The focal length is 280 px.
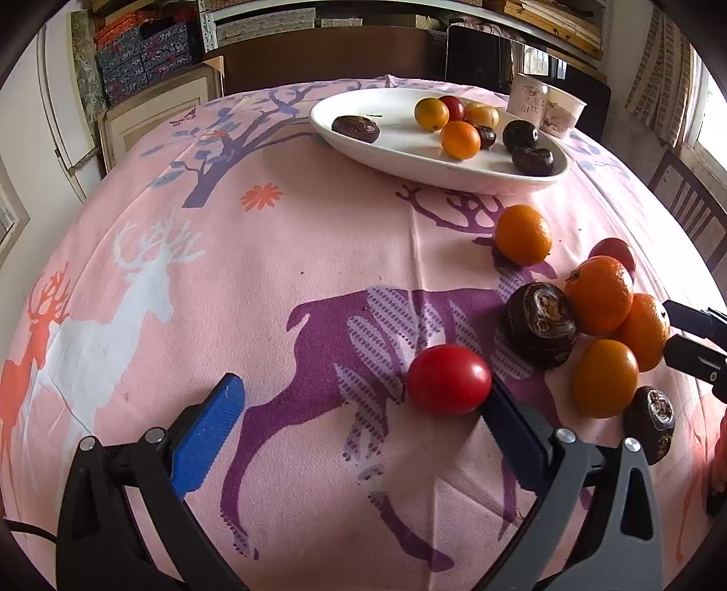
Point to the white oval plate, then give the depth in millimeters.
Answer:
(409, 157), 151 millimeters

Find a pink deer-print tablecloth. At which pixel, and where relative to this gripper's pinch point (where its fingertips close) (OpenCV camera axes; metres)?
(272, 282), offset (-0.046, -0.044, 0.012)

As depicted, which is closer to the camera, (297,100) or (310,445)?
(310,445)

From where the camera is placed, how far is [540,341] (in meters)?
0.105

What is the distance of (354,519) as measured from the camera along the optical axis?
0.080m

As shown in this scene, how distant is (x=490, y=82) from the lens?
0.772 m

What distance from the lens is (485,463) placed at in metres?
0.091

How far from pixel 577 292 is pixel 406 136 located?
0.716 ft

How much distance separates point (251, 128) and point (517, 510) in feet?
1.350

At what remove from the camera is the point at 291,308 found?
13.3 centimetres

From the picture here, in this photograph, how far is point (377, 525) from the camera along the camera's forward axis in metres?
0.079

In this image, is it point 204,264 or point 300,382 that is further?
point 204,264

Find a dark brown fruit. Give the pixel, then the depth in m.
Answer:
(540,323), 0.108 m

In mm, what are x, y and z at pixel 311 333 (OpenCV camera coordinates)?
(-22, 16, 126)

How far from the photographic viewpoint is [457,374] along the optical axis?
9.0 centimetres

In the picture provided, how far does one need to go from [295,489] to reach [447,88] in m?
0.624

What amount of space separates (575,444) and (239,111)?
0.501 m

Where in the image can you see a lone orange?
(523, 234)

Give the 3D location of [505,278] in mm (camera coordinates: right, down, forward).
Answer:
(84, -12, 146)

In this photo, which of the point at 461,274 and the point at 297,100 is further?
the point at 297,100

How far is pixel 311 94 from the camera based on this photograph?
0.360 metres

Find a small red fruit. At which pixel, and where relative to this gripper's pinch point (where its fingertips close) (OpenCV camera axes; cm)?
[449, 379], offset (3.1, -0.7, -4.1)
